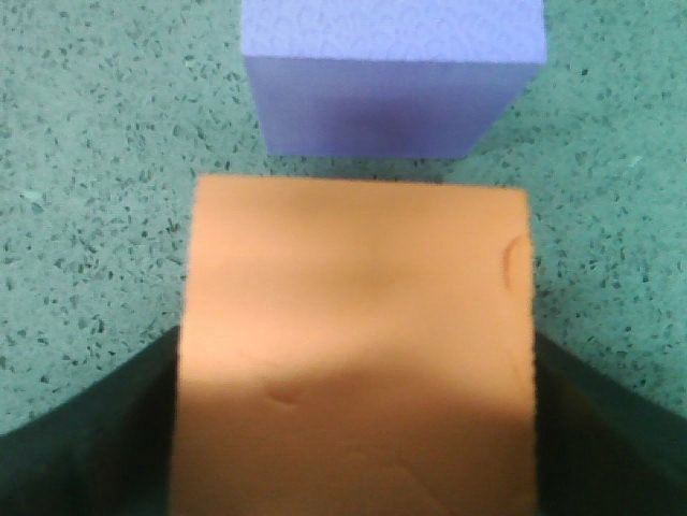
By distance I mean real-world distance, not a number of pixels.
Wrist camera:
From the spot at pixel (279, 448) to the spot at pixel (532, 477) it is 4.0 cm.
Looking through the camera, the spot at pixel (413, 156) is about 16.3 cm away.
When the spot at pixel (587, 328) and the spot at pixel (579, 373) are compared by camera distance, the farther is the spot at pixel (587, 328).
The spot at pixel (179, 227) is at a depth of 15.8 cm.
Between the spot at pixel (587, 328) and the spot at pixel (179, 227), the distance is 12.5 cm.
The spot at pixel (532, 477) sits 8.4 cm from the camera.
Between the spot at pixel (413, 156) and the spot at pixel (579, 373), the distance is 9.1 cm.
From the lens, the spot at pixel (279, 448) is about 8.2 cm away.
